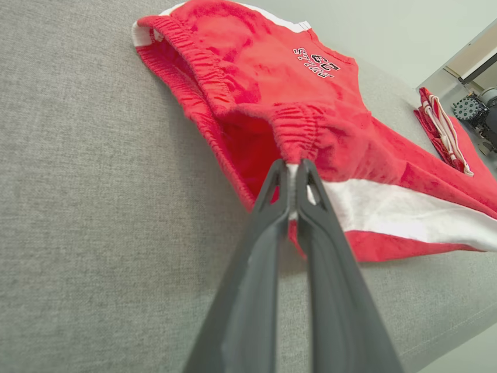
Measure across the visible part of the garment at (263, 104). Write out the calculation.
True span ≈ 29.4 cm
Endpoints: (145, 16), (455, 249)
Span in the image = sqrt((455 - 145)^2 + (249 - 16)^2) = 388 px
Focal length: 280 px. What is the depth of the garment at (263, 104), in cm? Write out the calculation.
Distance = focal length * true span / span in the image = 280 * 29.4 / 388 = 21.2 cm
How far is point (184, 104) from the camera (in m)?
0.182
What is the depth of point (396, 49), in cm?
100.0
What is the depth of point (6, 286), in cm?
10.9
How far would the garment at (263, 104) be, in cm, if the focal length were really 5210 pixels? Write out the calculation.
Distance = focal length * true span / span in the image = 5210 * 29.4 / 388 = 394.8 cm
